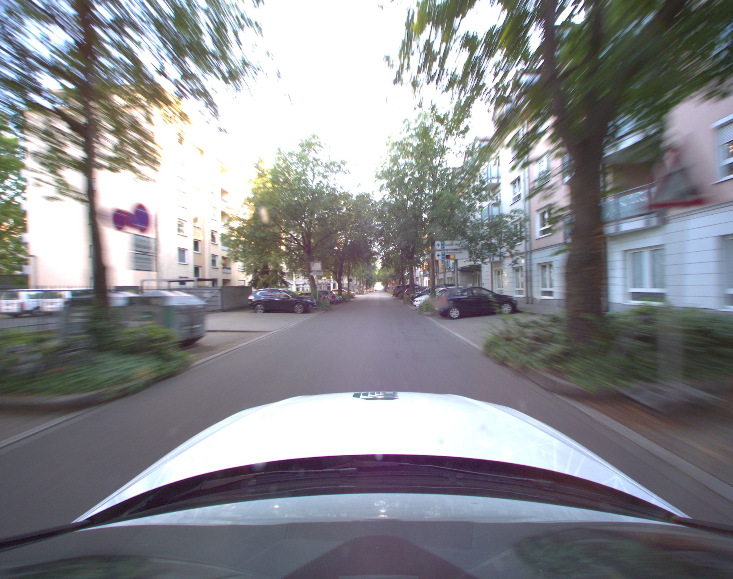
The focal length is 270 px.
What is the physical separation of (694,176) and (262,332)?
454 inches

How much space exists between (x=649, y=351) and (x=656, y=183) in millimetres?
2445

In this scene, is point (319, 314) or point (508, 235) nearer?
point (508, 235)

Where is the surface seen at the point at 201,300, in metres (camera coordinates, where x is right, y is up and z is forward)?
(-5.27, -0.40, 8.49)

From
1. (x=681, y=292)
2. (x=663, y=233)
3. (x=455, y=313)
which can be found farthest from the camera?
(x=455, y=313)

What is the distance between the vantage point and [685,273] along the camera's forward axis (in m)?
8.23

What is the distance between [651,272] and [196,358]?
14.2m

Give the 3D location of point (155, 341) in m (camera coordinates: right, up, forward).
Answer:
(-4.50, -1.11, 5.70)

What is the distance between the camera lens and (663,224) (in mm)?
8796

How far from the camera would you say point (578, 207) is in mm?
3998

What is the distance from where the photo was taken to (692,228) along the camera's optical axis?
7.98 meters

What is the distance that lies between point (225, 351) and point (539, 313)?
7.86 metres

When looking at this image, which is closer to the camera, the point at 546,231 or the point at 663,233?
the point at 546,231

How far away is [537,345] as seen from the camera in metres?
4.97

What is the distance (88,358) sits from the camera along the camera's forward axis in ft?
15.7

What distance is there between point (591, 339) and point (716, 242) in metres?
7.35

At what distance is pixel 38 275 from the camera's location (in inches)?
939

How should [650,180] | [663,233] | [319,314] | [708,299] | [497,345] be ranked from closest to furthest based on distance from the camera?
[650,180]
[497,345]
[708,299]
[663,233]
[319,314]

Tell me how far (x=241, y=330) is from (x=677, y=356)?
1195cm

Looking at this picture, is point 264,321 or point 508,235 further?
point 264,321

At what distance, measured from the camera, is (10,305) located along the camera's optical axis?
18.4 m

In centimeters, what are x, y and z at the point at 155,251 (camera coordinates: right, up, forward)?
(-432, 72, 549)

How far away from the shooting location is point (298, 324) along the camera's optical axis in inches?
514
